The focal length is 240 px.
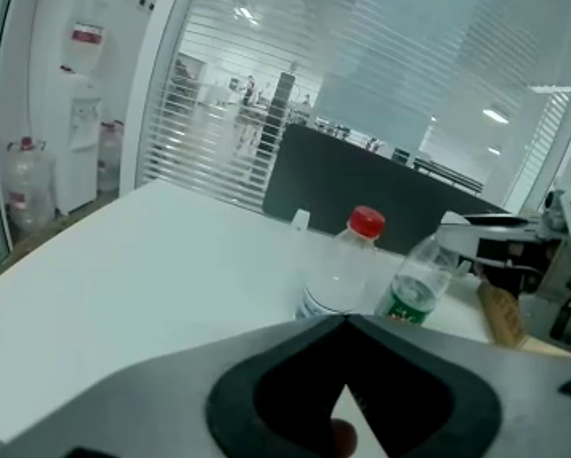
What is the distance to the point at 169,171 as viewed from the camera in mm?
644

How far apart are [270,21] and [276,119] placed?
247 mm

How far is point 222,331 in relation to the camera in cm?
32.7

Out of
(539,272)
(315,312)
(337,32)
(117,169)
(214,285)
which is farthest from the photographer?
(117,169)

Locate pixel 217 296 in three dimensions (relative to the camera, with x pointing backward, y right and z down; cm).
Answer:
(-37.8, -10.6, 10.4)

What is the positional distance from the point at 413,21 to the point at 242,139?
21.13 inches

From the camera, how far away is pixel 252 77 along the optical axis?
21.06 inches

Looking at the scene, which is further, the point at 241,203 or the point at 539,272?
the point at 241,203

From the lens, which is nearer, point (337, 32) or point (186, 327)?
point (186, 327)

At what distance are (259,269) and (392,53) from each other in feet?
1.950

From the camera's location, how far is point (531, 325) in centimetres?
14.9

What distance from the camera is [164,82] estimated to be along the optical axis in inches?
21.81

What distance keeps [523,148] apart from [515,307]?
513mm

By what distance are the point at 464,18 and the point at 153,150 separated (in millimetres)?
919

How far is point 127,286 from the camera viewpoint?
335 mm

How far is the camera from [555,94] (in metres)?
0.385

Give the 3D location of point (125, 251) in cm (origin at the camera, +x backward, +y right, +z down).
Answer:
(-38.9, -26.6, 4.2)

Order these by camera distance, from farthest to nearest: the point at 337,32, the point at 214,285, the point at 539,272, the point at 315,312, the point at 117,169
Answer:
the point at 117,169
the point at 337,32
the point at 214,285
the point at 315,312
the point at 539,272

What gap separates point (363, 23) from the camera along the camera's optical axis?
1.445 feet

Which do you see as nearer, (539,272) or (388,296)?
(539,272)

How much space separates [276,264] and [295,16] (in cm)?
57.4

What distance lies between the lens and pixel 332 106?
0.553 meters

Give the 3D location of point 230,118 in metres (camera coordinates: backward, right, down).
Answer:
(-0.579, -0.148, -0.274)
